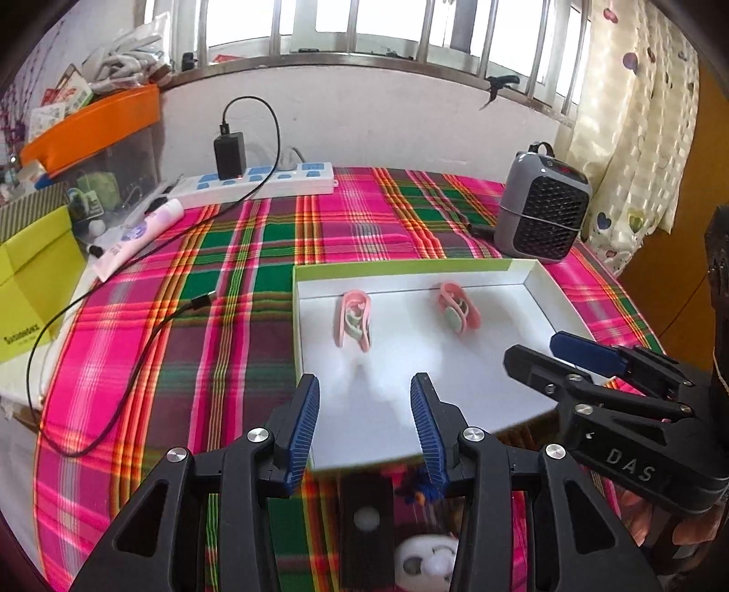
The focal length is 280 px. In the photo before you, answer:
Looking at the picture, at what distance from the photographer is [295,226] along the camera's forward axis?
0.303 m

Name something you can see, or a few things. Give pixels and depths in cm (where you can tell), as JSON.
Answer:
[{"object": "orange-lidded bin", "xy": [91, 123]}, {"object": "pink tube", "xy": [137, 237], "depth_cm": 24.8}, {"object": "white power strip", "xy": [255, 179], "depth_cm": 34.0}]

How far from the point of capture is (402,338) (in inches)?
8.30

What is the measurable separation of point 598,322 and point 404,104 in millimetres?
493

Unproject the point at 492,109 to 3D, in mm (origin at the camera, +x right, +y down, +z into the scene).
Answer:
(275, -429, 443)

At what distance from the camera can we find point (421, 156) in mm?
519

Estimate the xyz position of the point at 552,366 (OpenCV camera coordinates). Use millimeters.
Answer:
(91, 27, 112)

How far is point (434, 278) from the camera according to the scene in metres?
0.239

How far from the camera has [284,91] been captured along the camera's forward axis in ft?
1.244

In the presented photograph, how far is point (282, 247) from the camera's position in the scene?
276 mm

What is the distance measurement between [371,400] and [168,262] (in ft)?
0.835

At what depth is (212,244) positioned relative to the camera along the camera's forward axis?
0.903 feet

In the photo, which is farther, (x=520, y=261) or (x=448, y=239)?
(x=448, y=239)

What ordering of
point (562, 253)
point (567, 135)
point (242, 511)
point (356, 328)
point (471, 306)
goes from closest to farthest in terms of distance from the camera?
point (242, 511)
point (356, 328)
point (471, 306)
point (562, 253)
point (567, 135)

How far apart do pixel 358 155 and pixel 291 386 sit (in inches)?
19.01

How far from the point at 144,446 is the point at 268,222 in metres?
0.268

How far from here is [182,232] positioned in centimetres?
29.2

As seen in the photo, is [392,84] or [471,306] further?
[392,84]
